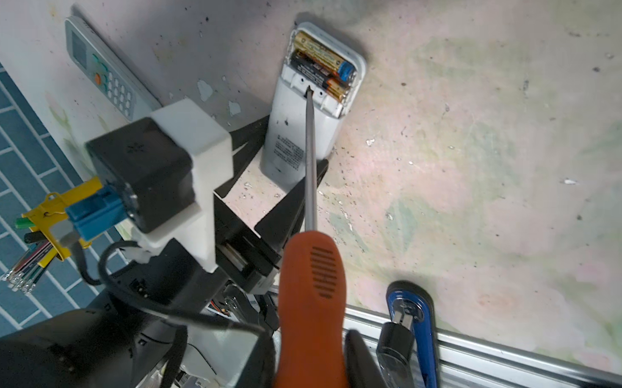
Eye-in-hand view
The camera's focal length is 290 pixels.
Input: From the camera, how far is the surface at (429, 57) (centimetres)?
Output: 16.1 centimetres
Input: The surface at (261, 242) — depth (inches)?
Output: 7.5 inches
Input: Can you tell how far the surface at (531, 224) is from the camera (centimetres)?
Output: 18.3 centimetres
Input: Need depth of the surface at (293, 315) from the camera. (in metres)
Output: 0.080 metres
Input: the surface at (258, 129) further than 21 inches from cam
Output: no
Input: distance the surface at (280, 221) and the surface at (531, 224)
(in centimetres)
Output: 15.8 centimetres
